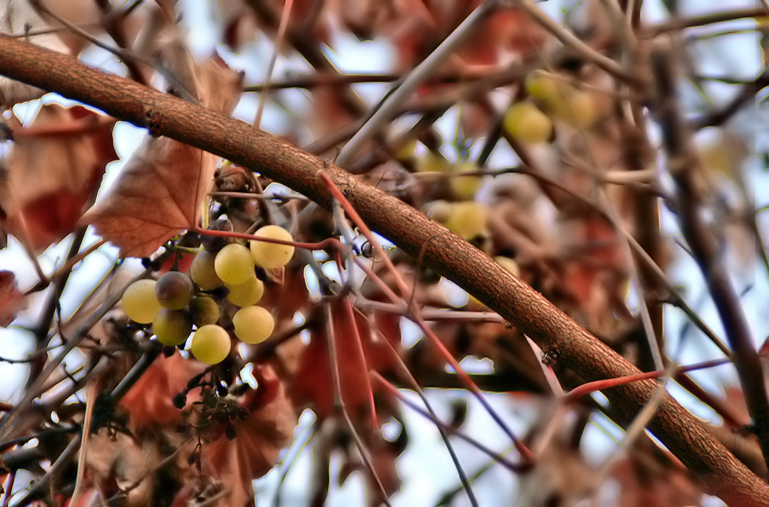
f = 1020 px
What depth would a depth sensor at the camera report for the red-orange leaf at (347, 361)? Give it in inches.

13.7 in, roughly.

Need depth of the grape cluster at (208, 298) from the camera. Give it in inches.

The depth is 12.3 in.

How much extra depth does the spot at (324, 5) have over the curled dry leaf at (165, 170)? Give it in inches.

Looks like 5.0 in.

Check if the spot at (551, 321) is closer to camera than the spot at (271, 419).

Yes.

